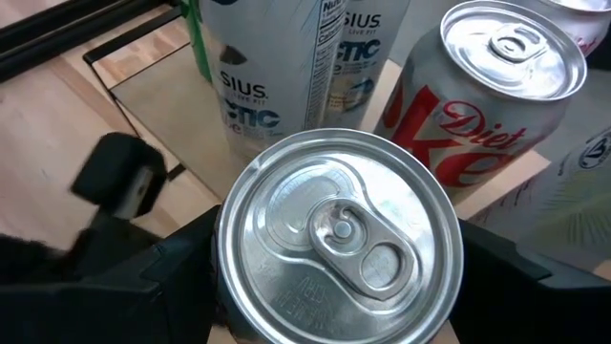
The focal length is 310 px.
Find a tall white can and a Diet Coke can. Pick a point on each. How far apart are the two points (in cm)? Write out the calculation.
Tall white can: at (277, 66), depth ≈ 10.9 cm
Diet Coke can: at (487, 86), depth ≈ 10.5 cm
Gap across the image ≈ 7.2 cm
Depth gap = 10.9 - 10.5 = 0.4 cm
Straight-line distance = √(gap across the image² + depth gap²) = √(7.2² + 0.4²) = 7.2 cm
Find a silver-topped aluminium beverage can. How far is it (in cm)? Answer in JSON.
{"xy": [340, 234], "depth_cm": 7.0}
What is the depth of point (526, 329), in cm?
6.1
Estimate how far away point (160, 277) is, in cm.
6.1
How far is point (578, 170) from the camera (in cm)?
8.4
